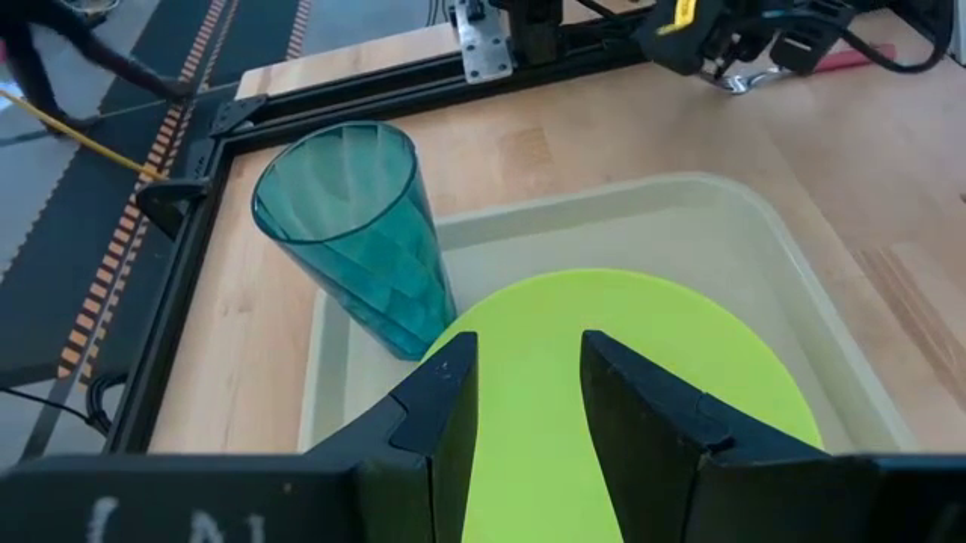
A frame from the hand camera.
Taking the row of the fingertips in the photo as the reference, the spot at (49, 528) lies below it.
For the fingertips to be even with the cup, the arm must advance 19.9cm.
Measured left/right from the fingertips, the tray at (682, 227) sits 14.2cm to the right.
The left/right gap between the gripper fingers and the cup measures 10.1cm to the left.
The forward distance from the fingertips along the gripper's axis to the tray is 27.5cm.
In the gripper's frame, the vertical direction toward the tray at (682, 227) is down.
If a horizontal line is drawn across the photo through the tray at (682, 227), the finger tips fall below it.
